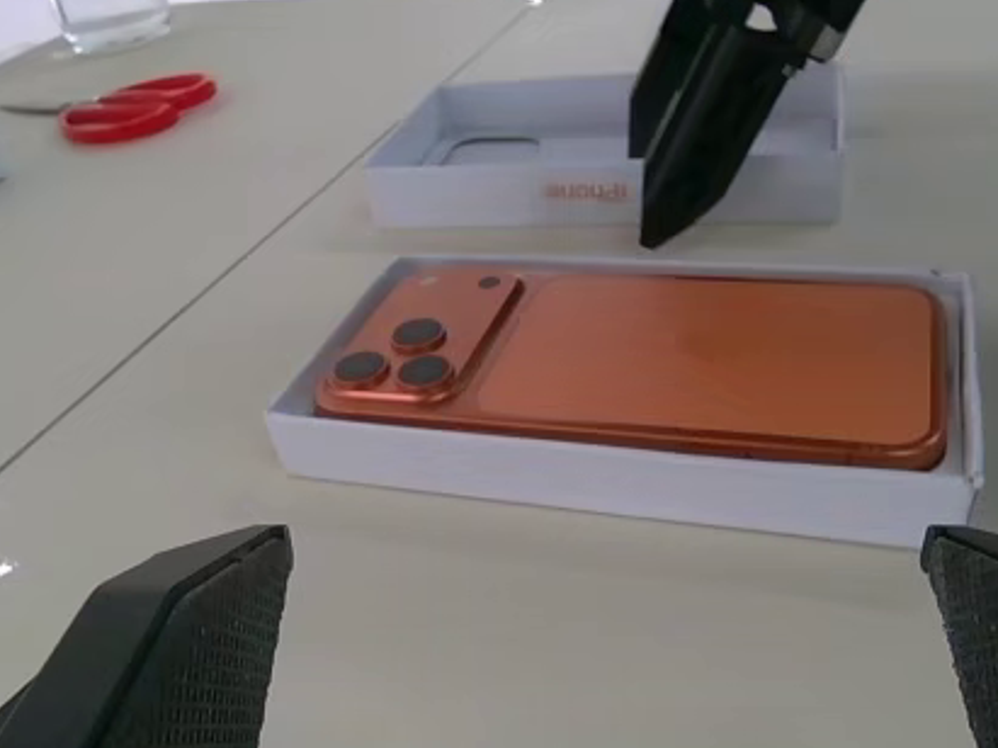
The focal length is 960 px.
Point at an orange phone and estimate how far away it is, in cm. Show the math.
Position in the image: (770, 370)
Edges: (352, 336), (945, 380)
Span in pixels = sqrt((945 - 352)^2 + (380 - 336)^2) = 595 px
Physical span ≈ 15.4 cm
Distance = focal length * physical span / span in pixels = 960 * 15.4 / 595 = 24.8 cm
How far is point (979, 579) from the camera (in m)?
0.090
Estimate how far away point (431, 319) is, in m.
0.267
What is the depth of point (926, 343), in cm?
23.3
